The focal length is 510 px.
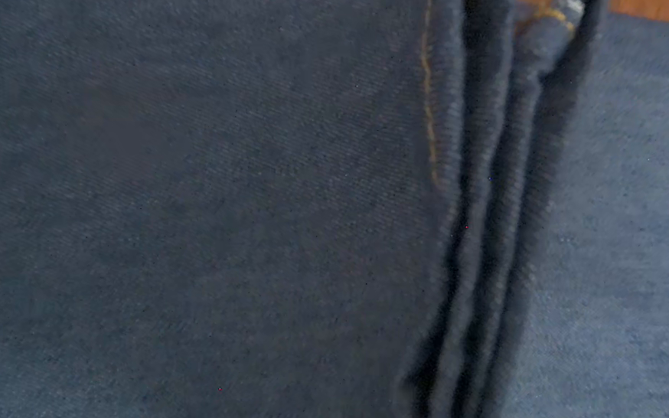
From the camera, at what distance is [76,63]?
0.516 ft

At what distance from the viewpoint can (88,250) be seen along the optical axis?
0.511ft

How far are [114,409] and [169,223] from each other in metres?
0.046

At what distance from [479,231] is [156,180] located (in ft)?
0.315

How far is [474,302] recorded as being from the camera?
97 millimetres

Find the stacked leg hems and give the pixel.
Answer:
(481, 103)

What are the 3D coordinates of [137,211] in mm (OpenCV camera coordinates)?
(-50, 0, 155)

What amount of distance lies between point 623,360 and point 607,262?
3.0 cm

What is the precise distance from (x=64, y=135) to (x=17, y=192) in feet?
0.059

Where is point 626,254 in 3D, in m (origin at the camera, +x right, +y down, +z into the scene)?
(0.090, 0.014, 0.145)

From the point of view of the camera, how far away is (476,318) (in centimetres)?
9.7

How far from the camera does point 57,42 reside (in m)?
0.157

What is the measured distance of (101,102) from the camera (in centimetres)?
15.7

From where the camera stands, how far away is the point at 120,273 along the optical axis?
15.4 cm

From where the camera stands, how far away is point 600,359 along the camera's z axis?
0.487 feet
